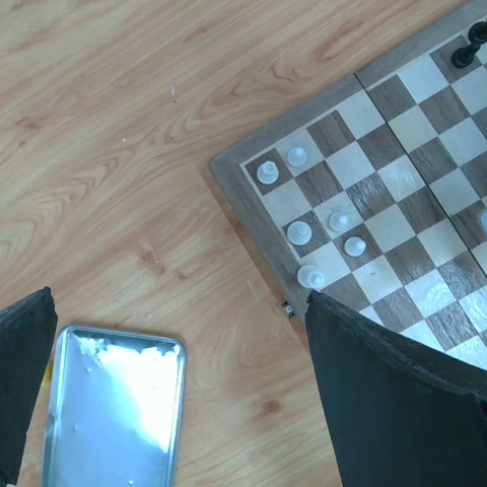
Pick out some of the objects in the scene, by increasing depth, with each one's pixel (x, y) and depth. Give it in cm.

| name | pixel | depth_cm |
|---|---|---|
| black chess piece | [464, 57] | 34.9 |
| white chess piece | [268, 172] | 35.1 |
| white chess piece | [354, 247] | 35.8 |
| white chess piece | [309, 277] | 35.9 |
| white chess piece | [338, 221] | 36.1 |
| white chess piece | [298, 232] | 36.1 |
| white chess piece | [296, 157] | 36.5 |
| silver metal tray | [115, 404] | 40.6 |

